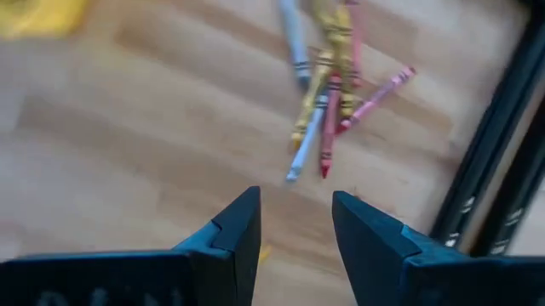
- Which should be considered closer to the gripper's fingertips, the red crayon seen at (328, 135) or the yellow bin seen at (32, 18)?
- The red crayon
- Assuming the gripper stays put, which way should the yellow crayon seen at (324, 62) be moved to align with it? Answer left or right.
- Left
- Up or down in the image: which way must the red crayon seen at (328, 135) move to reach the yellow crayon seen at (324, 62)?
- Up
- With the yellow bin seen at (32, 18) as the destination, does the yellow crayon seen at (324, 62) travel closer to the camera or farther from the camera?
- Closer
